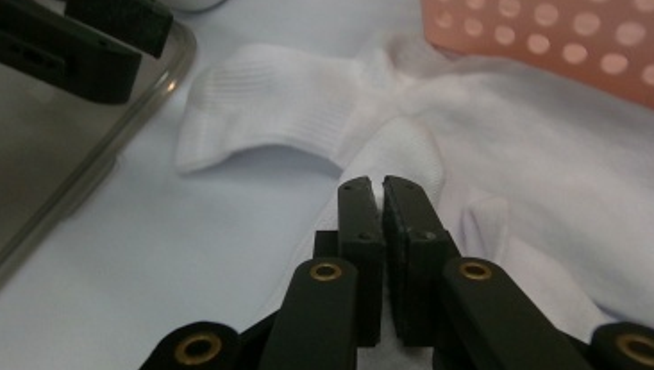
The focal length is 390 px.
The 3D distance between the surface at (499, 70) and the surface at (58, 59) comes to 18.5 cm.
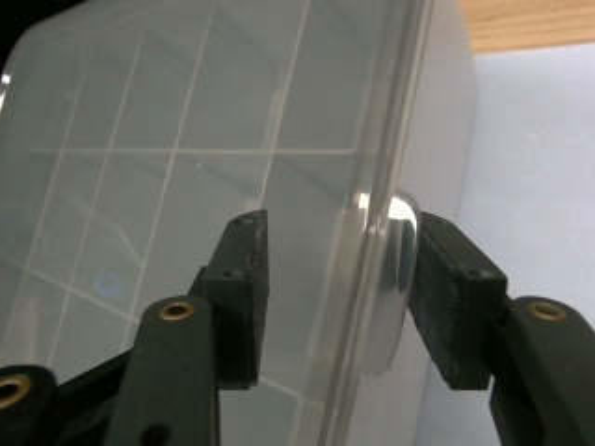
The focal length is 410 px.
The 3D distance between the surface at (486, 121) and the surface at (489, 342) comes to 12.1 cm.
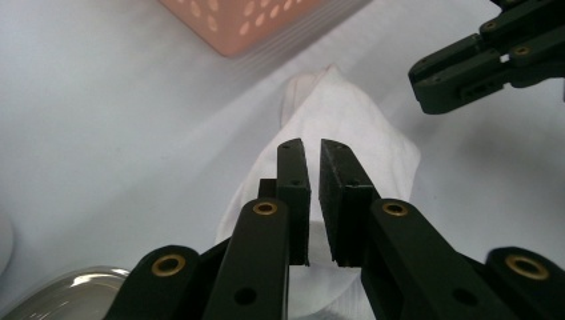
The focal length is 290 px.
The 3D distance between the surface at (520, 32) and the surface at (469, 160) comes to 9.6 cm.
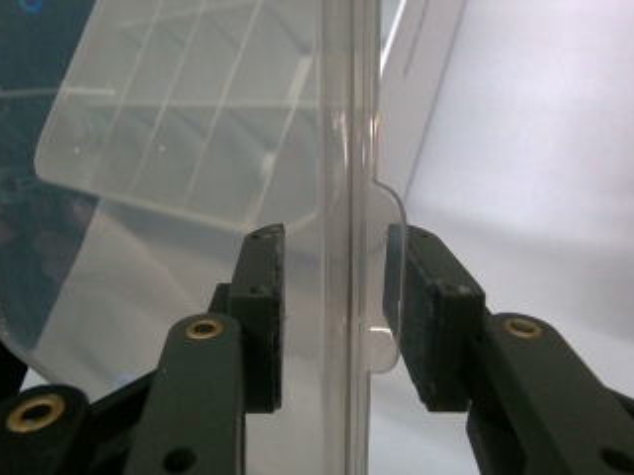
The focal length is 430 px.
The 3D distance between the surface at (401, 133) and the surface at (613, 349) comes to 13.6 cm.
